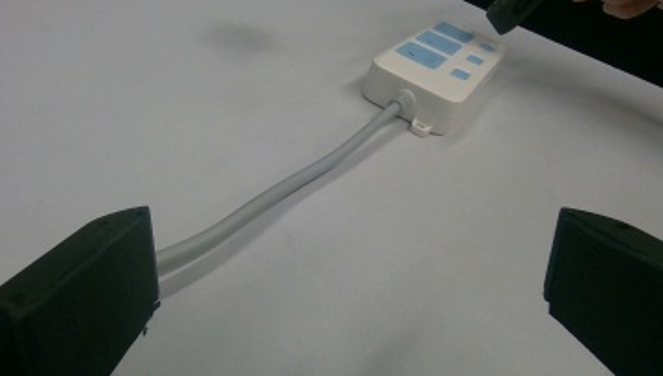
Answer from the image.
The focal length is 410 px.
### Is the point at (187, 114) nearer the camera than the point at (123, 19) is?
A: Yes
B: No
A

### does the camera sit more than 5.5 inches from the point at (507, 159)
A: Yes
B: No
A

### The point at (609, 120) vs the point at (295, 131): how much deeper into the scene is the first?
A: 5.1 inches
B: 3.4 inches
A

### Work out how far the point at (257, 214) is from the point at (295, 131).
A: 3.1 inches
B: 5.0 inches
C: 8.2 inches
A

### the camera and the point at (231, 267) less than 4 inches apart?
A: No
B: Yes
A

